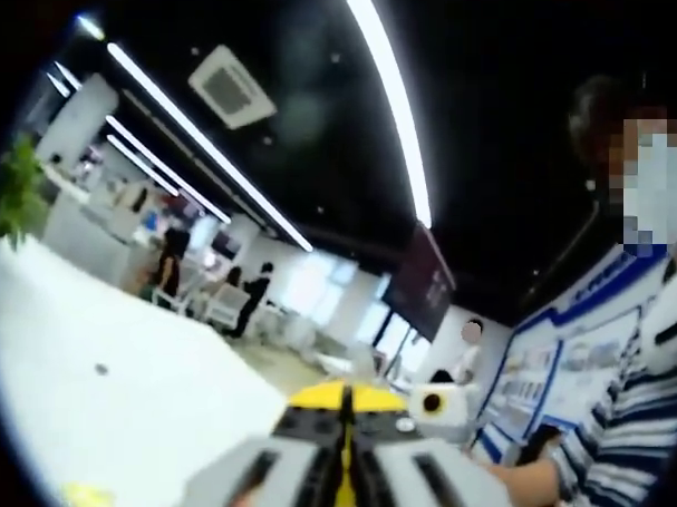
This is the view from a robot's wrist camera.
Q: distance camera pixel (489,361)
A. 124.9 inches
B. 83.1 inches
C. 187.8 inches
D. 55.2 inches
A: A
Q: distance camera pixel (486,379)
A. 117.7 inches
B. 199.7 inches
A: A
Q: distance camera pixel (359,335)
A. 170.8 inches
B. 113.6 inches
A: A
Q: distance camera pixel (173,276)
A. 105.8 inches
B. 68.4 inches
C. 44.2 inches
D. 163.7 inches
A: B
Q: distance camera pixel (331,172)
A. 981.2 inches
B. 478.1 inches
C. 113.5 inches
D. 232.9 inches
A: C
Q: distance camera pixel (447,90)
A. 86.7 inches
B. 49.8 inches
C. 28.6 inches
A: B
